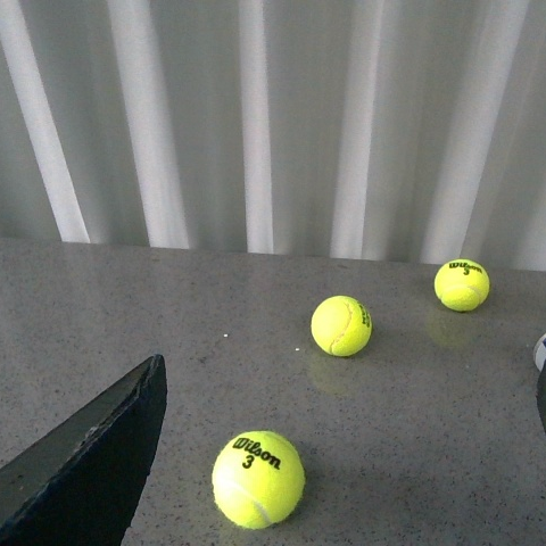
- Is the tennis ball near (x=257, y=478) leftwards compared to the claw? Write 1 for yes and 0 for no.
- 1
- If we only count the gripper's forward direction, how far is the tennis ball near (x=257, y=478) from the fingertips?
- About 4.9 inches along the axis.
